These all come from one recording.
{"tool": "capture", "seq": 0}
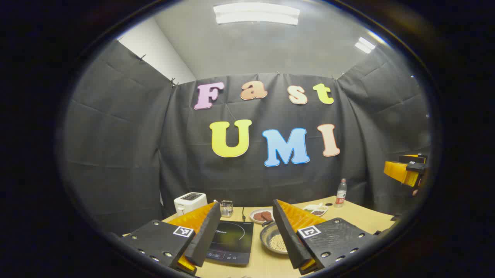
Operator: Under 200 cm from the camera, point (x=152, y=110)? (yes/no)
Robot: Yes.
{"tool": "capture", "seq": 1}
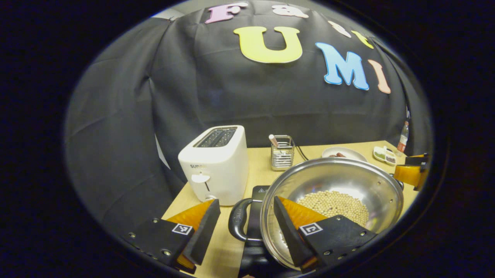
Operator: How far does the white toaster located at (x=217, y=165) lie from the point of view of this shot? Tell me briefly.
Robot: Estimated at 21.6 cm.
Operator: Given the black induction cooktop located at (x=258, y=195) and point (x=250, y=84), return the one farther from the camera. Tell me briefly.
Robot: Looks like point (x=250, y=84).
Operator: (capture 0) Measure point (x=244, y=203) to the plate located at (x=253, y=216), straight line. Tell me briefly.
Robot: Somewhere around 26.4 cm.
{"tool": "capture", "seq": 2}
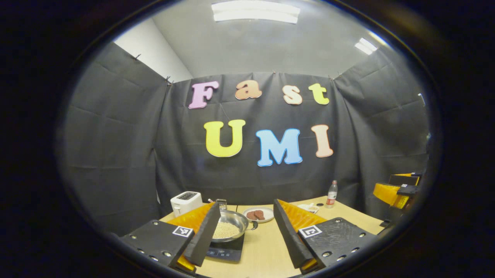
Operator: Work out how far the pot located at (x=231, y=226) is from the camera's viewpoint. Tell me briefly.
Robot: Depth: 48.3 cm.
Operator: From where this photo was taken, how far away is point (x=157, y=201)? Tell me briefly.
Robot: 75.9 cm.
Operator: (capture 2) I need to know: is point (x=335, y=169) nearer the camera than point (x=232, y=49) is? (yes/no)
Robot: Yes.
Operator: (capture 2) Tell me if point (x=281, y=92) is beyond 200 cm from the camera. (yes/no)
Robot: No.
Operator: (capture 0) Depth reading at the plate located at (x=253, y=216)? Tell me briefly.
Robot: Roughly 63.1 cm from the viewpoint.
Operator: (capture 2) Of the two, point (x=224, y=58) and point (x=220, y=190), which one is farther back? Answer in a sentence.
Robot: I'd go with point (x=224, y=58).
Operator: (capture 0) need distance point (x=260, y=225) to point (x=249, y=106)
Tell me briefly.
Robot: 103.6 cm or so.
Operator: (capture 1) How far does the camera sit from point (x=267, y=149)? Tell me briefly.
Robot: Roughly 59.5 cm.
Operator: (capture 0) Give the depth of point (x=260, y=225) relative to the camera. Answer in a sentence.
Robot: I'd estimate 53.9 cm.
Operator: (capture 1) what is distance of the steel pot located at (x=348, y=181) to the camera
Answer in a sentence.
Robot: I'd say 19.8 cm.
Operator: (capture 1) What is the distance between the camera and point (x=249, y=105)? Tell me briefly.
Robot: Approximately 55.0 cm.
